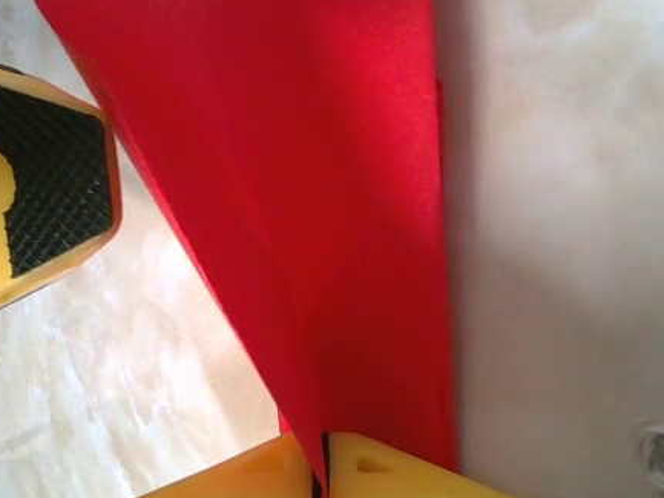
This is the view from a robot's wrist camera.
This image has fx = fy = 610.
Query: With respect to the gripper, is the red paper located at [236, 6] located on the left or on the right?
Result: Left, that's it.
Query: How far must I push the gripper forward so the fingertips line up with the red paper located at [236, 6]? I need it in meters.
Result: 0.041 m forward.
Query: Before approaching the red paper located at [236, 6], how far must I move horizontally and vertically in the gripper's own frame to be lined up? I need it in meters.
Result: Move the gripper 0.015 m left and 0.063 m up.
